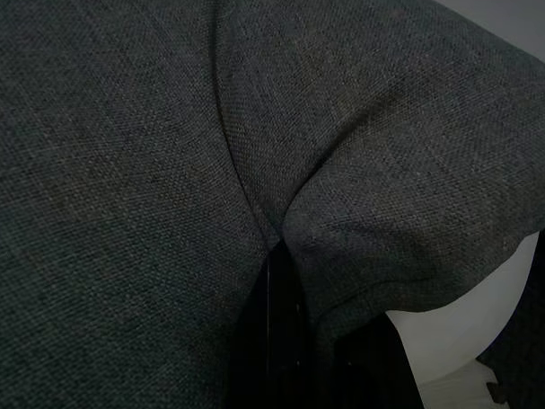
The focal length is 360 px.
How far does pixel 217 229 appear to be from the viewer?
0.300 ft

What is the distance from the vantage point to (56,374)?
63mm

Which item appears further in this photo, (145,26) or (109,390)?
(145,26)

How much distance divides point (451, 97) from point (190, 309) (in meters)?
0.07

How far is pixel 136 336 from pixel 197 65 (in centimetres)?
6.9

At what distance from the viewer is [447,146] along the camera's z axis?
0.07 m

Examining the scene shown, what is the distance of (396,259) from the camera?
0.07 metres

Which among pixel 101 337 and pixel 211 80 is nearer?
pixel 101 337

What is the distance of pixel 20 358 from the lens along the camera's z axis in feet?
0.20

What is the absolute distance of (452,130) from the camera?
72 mm

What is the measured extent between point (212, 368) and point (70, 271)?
0.04m

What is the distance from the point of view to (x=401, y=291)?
0.07 metres

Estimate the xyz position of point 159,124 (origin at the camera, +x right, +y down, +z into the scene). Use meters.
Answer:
(-0.027, -0.019, 0.088)

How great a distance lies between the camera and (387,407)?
0.06 m

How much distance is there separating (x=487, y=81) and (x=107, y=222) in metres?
0.08

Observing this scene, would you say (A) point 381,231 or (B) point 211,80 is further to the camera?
(B) point 211,80

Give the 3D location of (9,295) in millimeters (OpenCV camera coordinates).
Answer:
(-47, 16, 65)

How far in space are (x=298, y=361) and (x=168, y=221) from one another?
4.1cm

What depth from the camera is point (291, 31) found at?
0.291ft

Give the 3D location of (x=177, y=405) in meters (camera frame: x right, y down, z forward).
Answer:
(-0.019, 0.039, 0.071)
